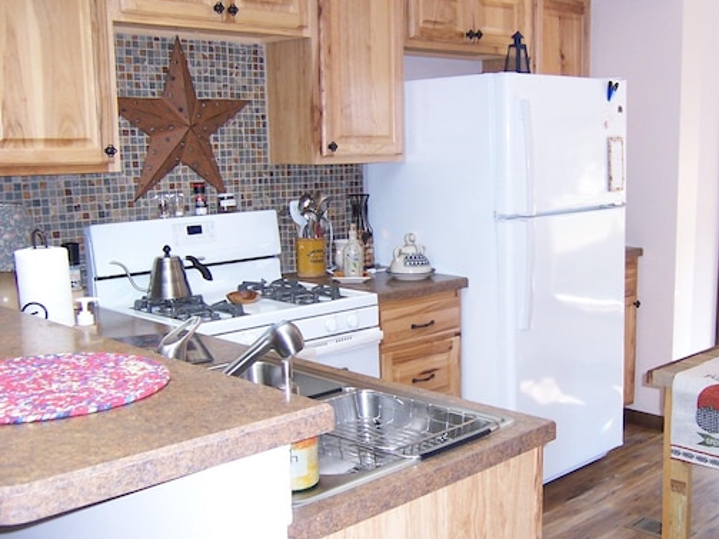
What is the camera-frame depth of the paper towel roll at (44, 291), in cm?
216.2
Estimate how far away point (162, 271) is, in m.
3.168
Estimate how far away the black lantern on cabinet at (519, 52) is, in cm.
387.9
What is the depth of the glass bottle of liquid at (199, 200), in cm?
347.7
